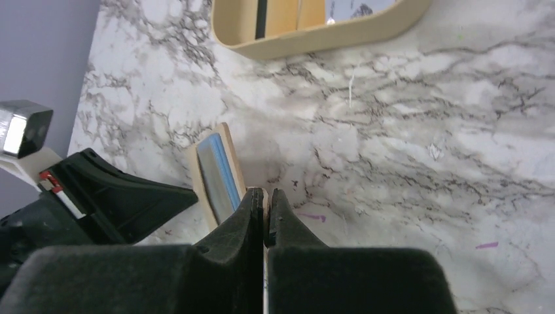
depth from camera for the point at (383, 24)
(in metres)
About 0.189 m

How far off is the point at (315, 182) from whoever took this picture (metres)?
About 0.244 m

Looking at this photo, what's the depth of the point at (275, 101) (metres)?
About 0.274 m

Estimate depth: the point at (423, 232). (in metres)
About 0.195 m

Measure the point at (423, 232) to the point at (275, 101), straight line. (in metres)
About 0.169 m

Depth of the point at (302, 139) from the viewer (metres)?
About 0.254 m

